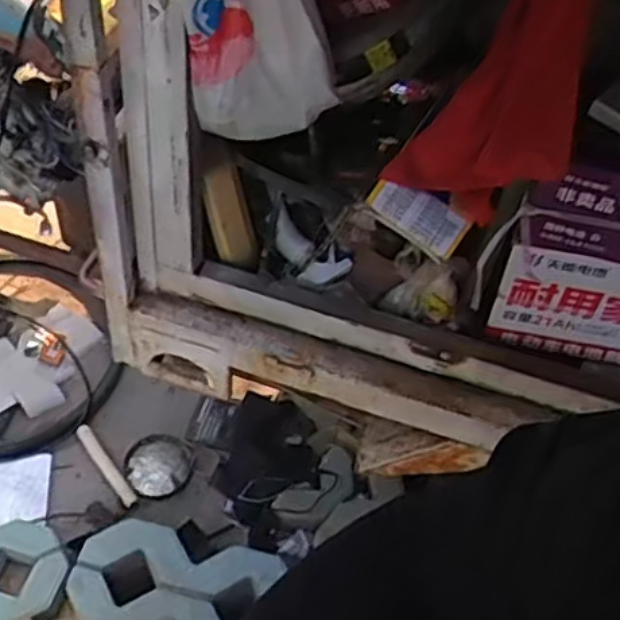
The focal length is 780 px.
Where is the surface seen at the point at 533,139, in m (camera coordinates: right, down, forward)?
(0.257, -0.197, 0.895)

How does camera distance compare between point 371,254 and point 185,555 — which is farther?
point 185,555

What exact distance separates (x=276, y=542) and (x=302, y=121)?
0.976m

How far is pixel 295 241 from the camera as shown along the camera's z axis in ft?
3.998

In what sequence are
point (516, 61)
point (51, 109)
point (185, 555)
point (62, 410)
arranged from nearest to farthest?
point (516, 61) → point (185, 555) → point (51, 109) → point (62, 410)

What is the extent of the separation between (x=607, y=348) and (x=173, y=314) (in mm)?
631

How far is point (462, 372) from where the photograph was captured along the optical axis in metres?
1.117

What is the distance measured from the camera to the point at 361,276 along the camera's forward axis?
1.157 metres

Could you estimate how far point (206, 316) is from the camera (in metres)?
1.177

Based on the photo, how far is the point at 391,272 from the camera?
3.714 feet

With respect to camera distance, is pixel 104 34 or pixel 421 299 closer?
pixel 104 34

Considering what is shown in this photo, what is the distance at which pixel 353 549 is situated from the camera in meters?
0.427

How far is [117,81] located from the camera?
0.928 meters

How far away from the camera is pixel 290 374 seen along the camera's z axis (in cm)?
115.2

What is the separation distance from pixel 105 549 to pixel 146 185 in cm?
69.0

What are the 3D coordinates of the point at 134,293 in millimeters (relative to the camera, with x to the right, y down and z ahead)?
(-261, -25, 1162)

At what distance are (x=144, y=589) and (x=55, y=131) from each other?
2.946 ft

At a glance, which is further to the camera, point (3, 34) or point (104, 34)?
point (3, 34)

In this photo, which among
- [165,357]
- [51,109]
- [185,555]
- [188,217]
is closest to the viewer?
[188,217]

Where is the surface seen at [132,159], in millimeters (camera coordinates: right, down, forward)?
(-231, -196, 1014)

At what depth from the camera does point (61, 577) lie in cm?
150.7

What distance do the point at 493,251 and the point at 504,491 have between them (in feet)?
2.089

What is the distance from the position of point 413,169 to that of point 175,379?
0.543m
